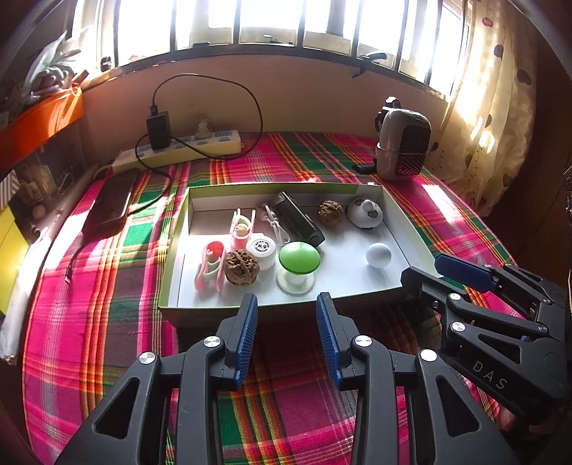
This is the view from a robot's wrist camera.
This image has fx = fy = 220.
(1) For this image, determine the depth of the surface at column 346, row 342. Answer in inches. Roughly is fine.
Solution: about 3 inches
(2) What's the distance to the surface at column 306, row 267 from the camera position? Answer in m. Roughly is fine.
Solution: about 0.17 metres
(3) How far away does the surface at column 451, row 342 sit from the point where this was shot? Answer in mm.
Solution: about 69 millimetres
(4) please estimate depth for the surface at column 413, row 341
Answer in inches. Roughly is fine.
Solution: about 6 inches
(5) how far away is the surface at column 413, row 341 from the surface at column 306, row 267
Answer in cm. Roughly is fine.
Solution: about 12 centimetres
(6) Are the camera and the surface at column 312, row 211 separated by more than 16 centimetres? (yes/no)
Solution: yes
